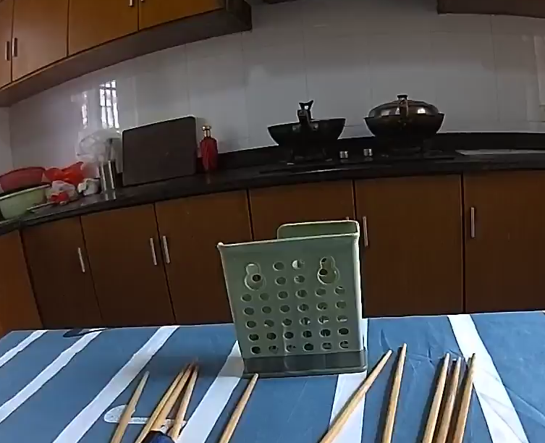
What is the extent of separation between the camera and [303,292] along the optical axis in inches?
16.34

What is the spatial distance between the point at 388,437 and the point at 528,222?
4.494 ft

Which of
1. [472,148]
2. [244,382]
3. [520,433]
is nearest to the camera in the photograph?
[520,433]

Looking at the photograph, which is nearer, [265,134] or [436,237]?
[436,237]

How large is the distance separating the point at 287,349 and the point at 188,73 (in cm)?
199.4

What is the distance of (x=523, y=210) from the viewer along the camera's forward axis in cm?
139.0

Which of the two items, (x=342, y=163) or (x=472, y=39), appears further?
(x=472, y=39)

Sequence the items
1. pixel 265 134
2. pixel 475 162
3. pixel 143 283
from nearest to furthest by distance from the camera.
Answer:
pixel 475 162, pixel 143 283, pixel 265 134

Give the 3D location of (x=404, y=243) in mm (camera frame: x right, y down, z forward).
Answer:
(458, 72, 1509)

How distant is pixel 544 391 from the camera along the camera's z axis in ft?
1.056

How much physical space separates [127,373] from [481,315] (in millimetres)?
441

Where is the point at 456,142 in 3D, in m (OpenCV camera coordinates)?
(0.823, -0.389, 1.923)

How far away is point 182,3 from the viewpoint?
173.0 centimetres

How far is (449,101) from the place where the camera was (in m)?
1.906

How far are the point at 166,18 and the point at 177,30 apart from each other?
5.09 inches

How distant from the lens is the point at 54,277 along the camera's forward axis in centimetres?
185.8

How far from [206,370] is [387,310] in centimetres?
121.0

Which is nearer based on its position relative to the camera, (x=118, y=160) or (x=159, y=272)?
(x=159, y=272)

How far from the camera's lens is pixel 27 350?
23.38 inches

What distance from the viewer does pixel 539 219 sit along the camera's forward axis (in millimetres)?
1380

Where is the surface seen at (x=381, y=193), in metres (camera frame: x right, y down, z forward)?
(0.366, -0.099, 1.498)

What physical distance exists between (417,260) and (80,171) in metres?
1.795

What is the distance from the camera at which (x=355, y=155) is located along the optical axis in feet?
5.577
